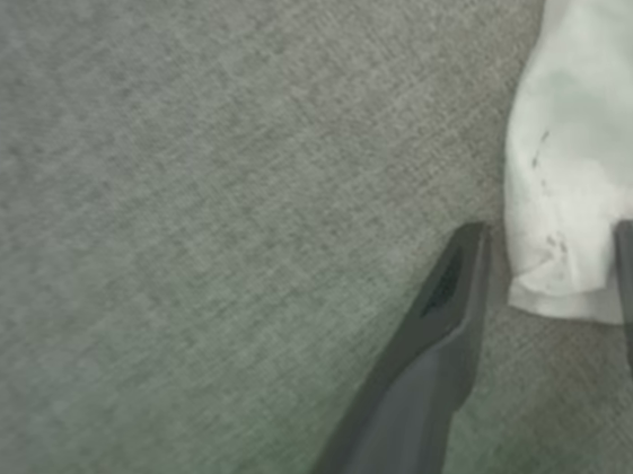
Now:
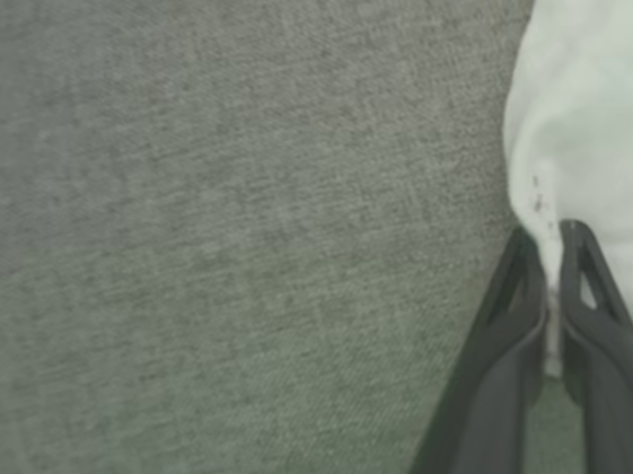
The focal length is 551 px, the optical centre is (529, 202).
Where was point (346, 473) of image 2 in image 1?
out of view
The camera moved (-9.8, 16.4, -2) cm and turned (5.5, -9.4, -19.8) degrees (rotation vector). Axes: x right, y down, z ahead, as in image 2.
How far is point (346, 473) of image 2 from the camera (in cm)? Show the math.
Same point in image 1: out of view, so can't triangulate
Depth: about 9.6 cm
